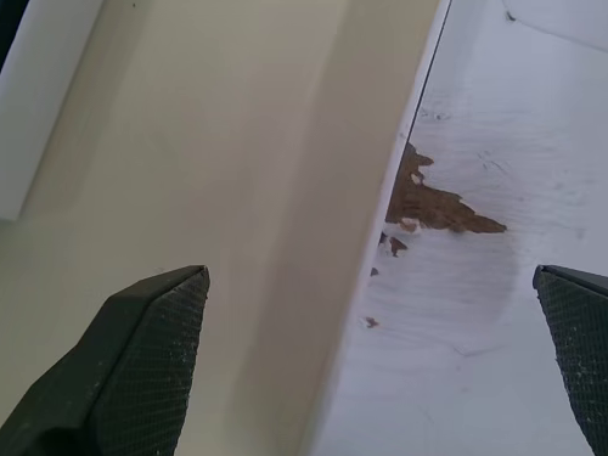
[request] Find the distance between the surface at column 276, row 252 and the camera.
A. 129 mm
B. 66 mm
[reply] A
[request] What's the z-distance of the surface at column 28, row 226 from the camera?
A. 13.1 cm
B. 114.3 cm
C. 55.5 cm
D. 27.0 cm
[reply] A
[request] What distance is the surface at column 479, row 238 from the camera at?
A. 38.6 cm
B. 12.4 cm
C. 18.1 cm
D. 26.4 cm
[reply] B
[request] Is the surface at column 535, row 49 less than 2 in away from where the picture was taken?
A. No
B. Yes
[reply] A
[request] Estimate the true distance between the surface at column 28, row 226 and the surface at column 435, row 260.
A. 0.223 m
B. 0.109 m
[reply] B
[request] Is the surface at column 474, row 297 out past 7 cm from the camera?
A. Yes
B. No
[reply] A
